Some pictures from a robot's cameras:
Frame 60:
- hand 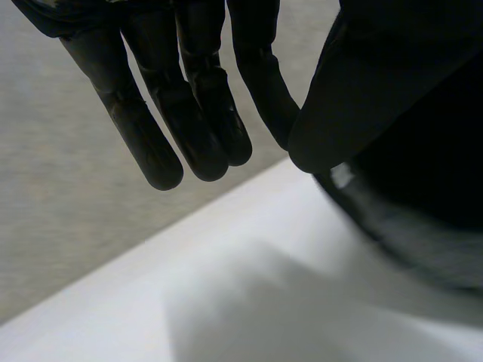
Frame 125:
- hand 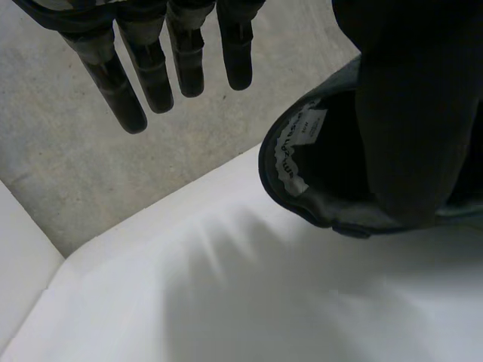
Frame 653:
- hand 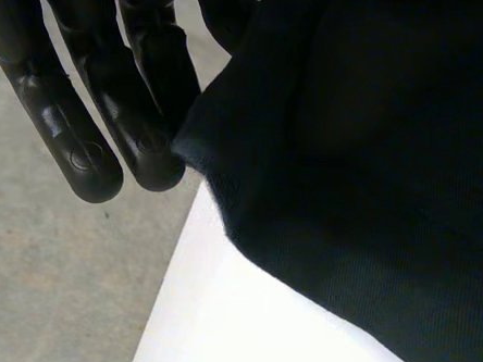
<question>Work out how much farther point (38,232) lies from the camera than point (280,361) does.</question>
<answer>It's 24.8cm farther away.</answer>
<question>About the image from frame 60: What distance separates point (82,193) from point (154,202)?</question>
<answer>It's about 11.0cm.</answer>
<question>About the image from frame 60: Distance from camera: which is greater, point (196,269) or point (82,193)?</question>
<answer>Point (82,193), it's more distant.</answer>
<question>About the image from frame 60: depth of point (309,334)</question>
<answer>13.8cm or so.</answer>
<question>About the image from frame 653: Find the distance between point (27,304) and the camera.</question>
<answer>Around 50.3cm.</answer>
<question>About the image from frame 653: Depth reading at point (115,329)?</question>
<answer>Around 54.3cm.</answer>
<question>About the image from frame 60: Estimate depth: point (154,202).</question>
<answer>Depth: 48.8cm.</answer>
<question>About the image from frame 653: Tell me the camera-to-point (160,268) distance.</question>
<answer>Roughly 56.0cm.</answer>
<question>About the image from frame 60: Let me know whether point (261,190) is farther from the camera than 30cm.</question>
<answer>Yes</answer>
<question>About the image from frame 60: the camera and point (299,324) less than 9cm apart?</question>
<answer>No</answer>
